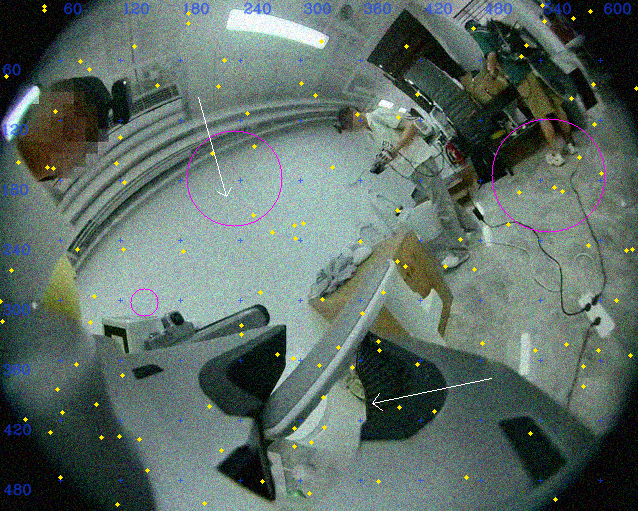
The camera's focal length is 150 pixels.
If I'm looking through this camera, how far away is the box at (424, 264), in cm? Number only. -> 76.8
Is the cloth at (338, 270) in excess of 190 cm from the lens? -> No
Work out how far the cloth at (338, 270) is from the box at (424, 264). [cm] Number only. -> 54.9
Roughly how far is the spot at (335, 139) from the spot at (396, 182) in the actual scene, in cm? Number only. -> 134.7
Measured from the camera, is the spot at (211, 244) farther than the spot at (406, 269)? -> Yes
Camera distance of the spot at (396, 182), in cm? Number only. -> 249.3
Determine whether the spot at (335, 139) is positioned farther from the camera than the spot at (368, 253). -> Yes
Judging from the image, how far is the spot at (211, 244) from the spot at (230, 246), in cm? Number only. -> 16.8
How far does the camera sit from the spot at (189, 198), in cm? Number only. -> 113.2
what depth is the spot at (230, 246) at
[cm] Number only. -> 117.7
